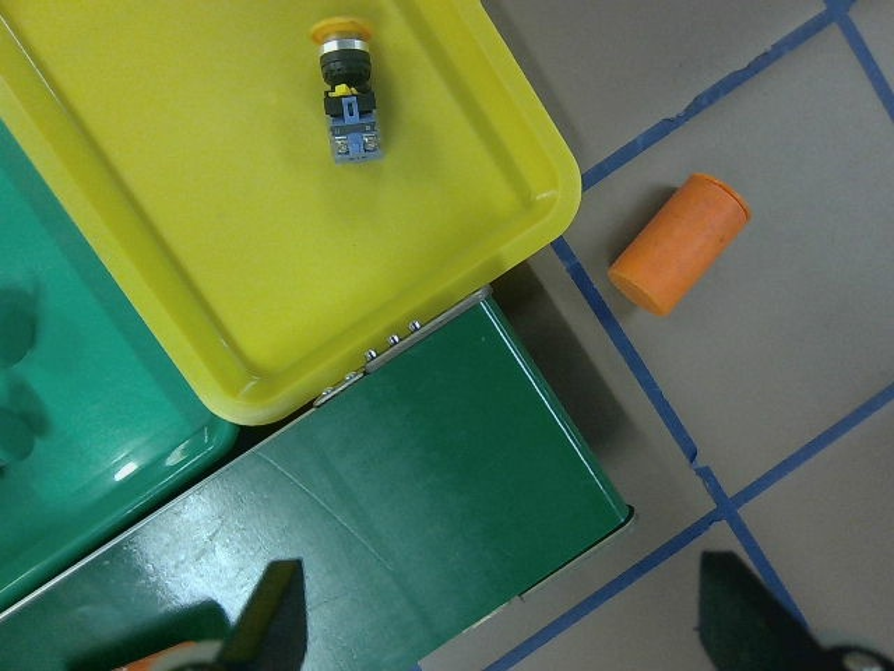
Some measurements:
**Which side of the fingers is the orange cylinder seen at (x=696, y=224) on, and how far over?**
Right: 13.4 cm

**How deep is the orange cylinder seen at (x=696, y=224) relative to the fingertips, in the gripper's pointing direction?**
23.9 cm

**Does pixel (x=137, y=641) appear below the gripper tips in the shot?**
Yes

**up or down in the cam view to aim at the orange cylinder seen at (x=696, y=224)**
Up

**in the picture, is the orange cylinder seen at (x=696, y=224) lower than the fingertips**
No

